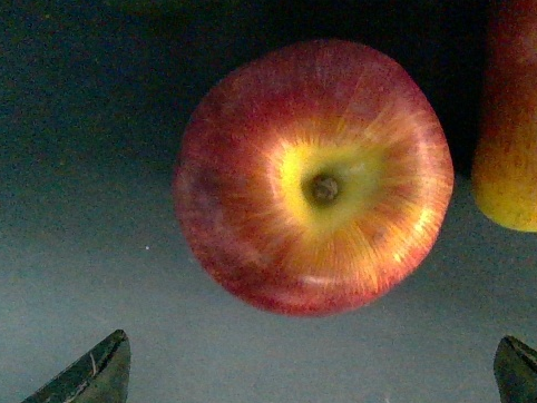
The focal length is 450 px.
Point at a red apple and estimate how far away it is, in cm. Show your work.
Position in the image: (313, 184)
Edges: (188, 242), (437, 118)
Span in pixels = √((437 - 188)² + (242 - 118)²) = 278 px
Physical span ≈ 7.4 cm
Depth = focal length · physical span / span in pixels = 450 · 7.4 / 278 = 12.0 cm
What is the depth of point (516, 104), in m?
0.135
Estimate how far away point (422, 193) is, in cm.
11.4
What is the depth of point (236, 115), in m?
0.110
